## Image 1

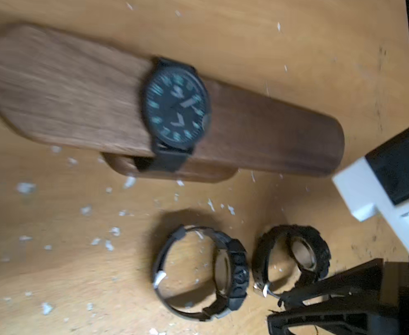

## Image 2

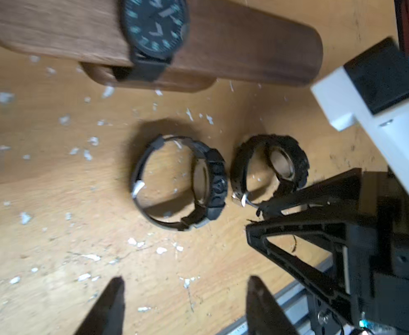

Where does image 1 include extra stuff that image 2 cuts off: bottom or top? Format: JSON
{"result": "top"}

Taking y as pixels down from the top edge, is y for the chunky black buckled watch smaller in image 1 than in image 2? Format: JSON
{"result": "no"}

